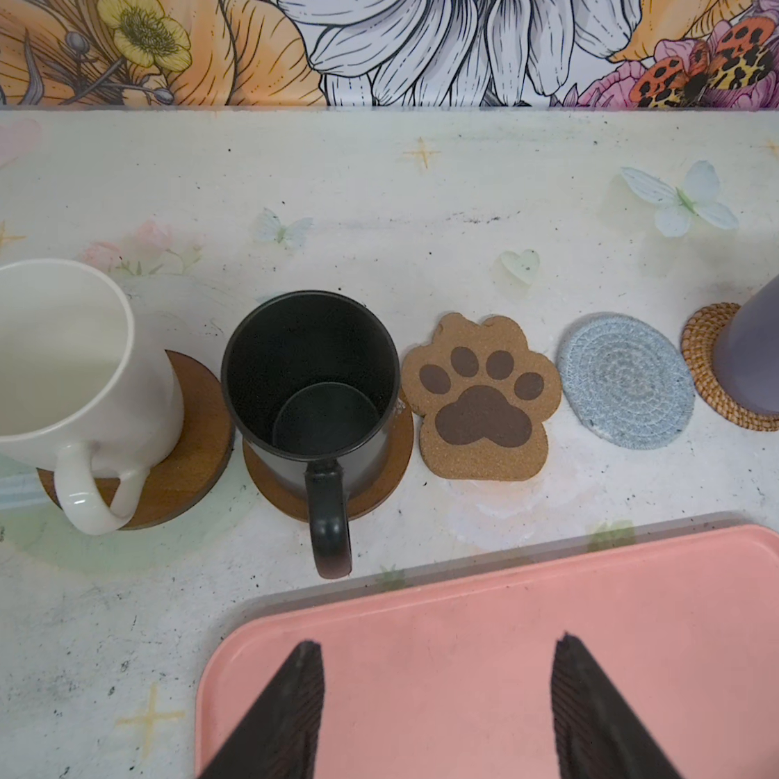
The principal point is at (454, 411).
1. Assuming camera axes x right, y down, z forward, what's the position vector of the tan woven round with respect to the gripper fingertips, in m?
(0.208, -0.082, 0.277)
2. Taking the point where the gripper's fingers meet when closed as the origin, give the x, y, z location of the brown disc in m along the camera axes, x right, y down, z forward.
(-0.149, -0.025, 0.193)
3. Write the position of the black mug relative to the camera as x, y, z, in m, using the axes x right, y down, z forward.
(-0.085, -0.008, 0.302)
